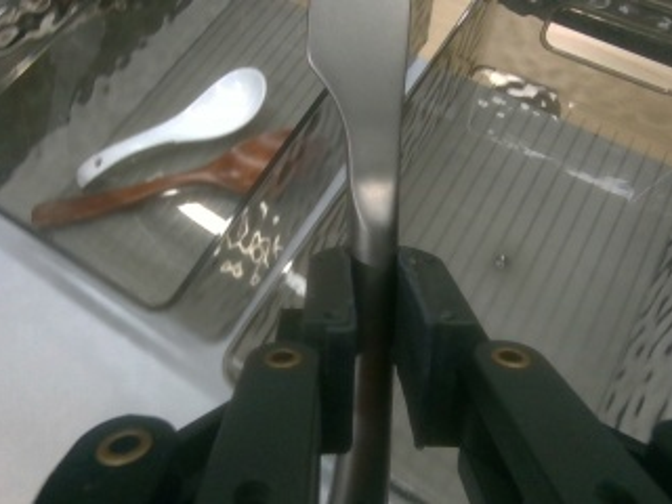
[request] Report the point-to-point distance between the point at x=173, y=61 and the bare bin floor @ x=559, y=211. Report lengths in cm.
[reply] Approximately 27.4 cm.
[request] In terms of depth, which comes first from the camera: the point at x=547, y=200 or the knife @ x=360, y=95?
[reply] The knife @ x=360, y=95.
[request] How far apart are the knife @ x=360, y=95 and the point at x=668, y=267 in real space, point to point? Report lengths in cm.
[reply] Approximately 23.2 cm.
[request] Please determine whether the bare bin floor @ x=559, y=211 is closer to the camera than the point at x=173, y=61.
[reply] Yes.
[request] Estimate depth: the point at x=227, y=156. Report lengths in cm.
[reply] Approximately 26.9 cm.
